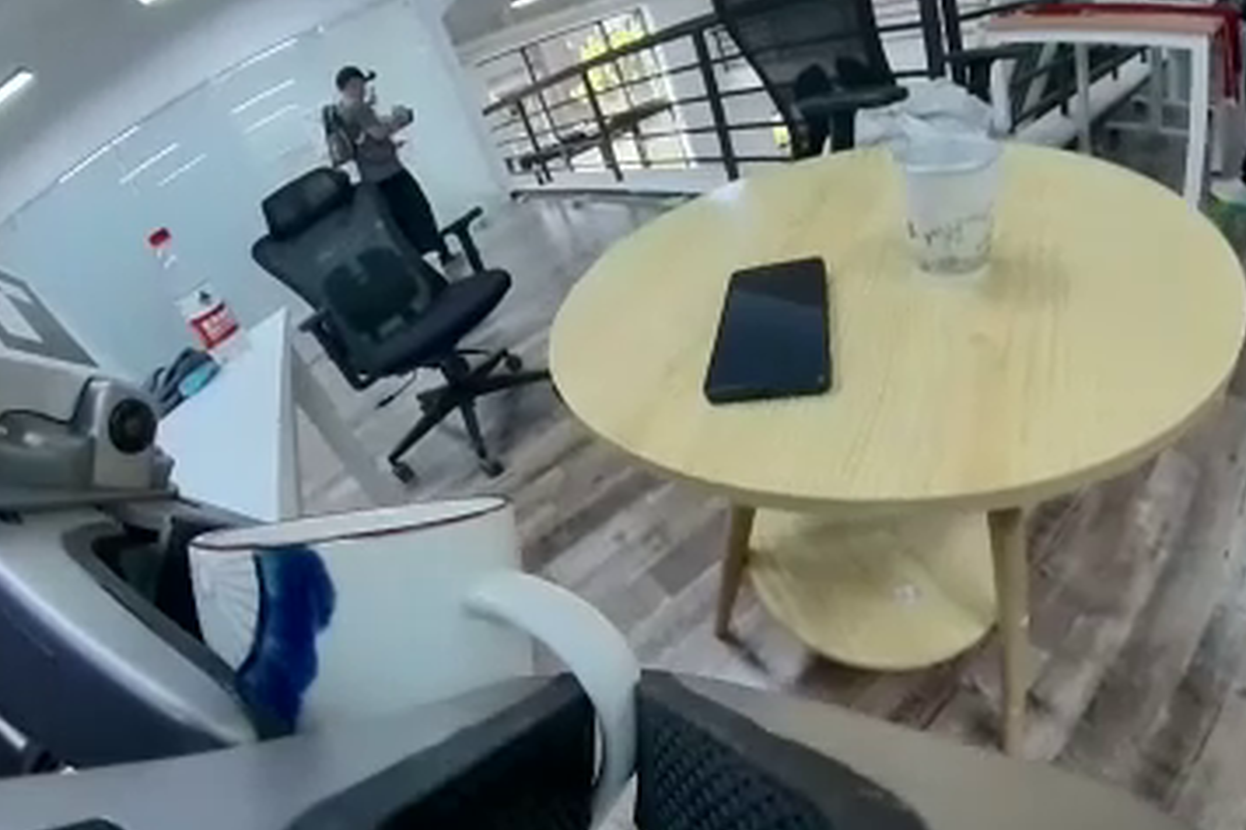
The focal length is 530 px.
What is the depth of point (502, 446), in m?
1.842
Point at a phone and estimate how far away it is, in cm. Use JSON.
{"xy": [775, 327], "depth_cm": 35.1}
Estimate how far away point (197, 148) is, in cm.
383.7
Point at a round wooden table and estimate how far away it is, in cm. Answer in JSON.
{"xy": [908, 348], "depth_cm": 29.9}
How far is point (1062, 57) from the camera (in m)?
2.311
